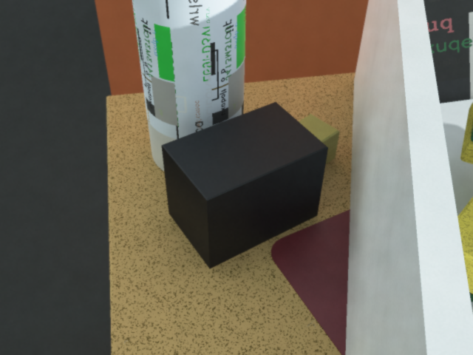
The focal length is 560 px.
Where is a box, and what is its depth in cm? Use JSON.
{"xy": [243, 181], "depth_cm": 34.2}
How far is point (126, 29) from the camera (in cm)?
67.9
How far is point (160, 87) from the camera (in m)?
0.387
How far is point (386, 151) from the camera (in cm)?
26.8
